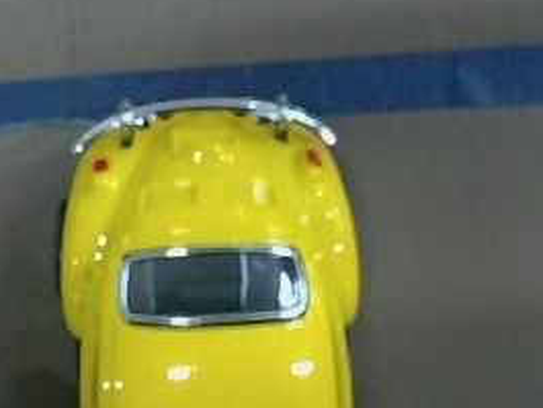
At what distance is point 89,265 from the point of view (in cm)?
14.4

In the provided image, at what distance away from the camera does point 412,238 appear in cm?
17.2

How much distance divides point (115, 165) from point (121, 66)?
0.021m

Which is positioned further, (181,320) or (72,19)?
(72,19)

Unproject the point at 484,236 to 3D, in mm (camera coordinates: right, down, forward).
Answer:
(37, 5, 173)

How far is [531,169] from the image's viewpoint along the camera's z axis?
0.561 feet

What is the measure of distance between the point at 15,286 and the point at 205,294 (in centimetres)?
4.7

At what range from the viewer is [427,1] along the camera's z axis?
16.2 cm

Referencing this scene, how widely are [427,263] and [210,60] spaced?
53 mm

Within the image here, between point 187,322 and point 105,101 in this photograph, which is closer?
point 187,322

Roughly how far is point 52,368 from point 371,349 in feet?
0.190

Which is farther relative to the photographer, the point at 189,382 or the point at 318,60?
the point at 318,60

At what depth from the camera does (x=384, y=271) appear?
6.83 inches

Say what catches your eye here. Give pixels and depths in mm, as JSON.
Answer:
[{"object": "car", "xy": [210, 386], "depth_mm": 138}]

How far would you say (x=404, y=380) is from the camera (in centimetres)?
17.9

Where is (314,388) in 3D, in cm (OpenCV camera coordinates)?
(0.6, 2.6, 14.0)

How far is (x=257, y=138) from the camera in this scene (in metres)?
0.150

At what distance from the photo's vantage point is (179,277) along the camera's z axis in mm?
138
